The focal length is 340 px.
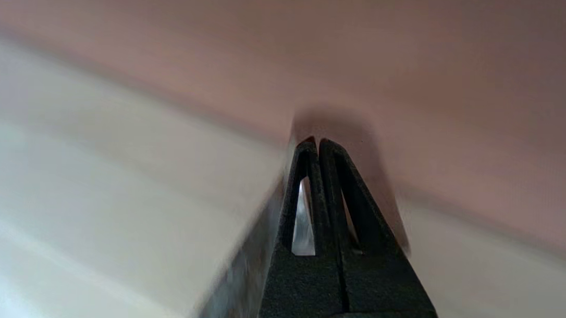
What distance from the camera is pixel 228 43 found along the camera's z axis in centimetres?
22.0

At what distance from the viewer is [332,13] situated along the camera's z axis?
0.593ft

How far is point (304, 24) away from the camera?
0.191 m

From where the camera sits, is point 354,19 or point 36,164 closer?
point 354,19

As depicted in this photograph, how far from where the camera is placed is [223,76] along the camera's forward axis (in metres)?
0.250

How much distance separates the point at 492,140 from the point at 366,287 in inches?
6.15

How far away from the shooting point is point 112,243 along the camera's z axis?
0.268 m

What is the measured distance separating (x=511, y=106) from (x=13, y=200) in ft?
1.207

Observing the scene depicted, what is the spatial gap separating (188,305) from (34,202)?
6.37 inches

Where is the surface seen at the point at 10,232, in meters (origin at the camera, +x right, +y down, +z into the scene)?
(-0.212, 0.057, 0.267)

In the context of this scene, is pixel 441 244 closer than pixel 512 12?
No

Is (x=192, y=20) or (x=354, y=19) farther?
(x=192, y=20)

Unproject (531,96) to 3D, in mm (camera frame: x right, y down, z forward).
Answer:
(124, -31, 162)

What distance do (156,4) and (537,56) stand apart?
0.728 ft

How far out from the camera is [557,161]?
0.175 m

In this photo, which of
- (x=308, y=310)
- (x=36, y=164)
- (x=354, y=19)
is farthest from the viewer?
(x=36, y=164)

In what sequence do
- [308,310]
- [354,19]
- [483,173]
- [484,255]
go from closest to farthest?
[308,310] < [354,19] < [483,173] < [484,255]

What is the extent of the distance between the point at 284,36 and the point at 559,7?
13.4cm

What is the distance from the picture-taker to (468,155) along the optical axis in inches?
7.85

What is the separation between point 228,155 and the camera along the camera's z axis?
32.2cm

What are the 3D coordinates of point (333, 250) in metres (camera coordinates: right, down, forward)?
(0.012, 0.022, 0.081)

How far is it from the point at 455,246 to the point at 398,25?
0.582 ft

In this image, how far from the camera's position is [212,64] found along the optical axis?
0.793ft
